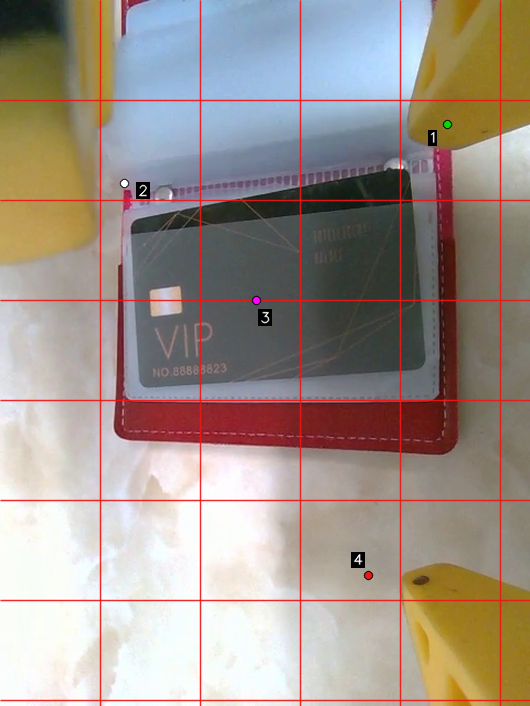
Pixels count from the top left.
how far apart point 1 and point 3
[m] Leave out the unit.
0.064
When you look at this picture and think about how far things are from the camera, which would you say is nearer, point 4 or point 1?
point 1
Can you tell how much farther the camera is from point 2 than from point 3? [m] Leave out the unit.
0.021
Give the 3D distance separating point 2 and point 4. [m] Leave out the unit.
0.148
